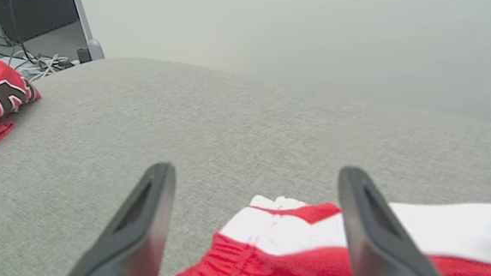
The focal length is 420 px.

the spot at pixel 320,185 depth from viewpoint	11.0 inches.
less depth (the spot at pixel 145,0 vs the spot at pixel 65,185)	The spot at pixel 65,185.
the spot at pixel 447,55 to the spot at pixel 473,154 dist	13.9 inches.
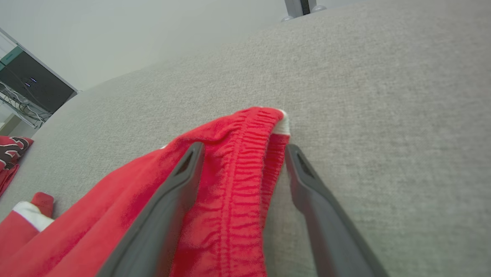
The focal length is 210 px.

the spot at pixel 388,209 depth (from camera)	3.6 inches.
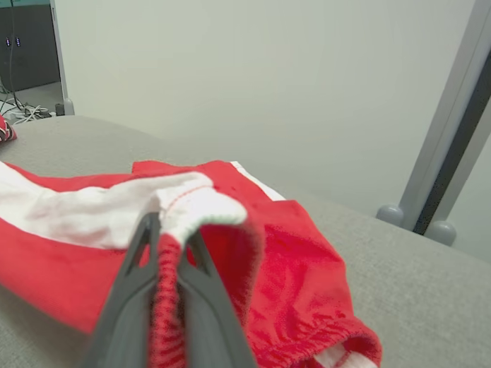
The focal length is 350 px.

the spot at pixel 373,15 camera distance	22.6 inches.
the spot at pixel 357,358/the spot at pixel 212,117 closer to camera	The spot at pixel 357,358.
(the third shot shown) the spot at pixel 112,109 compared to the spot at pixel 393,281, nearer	The spot at pixel 393,281.
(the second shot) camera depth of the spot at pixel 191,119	7.5 inches.
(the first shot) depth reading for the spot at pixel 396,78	25.9 inches.
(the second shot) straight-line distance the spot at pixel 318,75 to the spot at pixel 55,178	12.5 inches.
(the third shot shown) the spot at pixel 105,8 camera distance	33.4 inches.
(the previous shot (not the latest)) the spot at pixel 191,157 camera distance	3.6 inches.
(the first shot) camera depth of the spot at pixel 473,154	11.6 inches.
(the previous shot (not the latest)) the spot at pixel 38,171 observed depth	11.1 inches.
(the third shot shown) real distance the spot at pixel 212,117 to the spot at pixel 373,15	13.7 inches.
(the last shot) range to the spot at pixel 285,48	25.7 inches.
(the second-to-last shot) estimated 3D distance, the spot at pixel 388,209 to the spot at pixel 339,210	1.6 inches.
